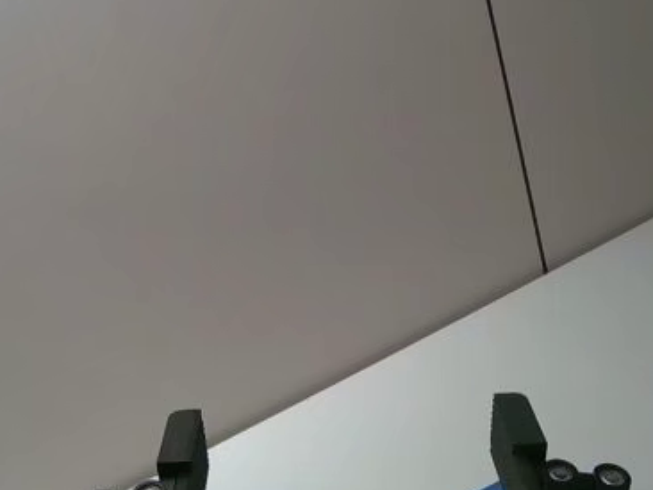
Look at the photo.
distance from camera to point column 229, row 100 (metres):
0.528
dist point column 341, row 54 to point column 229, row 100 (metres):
0.101
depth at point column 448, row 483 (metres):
0.474
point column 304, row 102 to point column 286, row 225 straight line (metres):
0.100
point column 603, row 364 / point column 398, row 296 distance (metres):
0.178
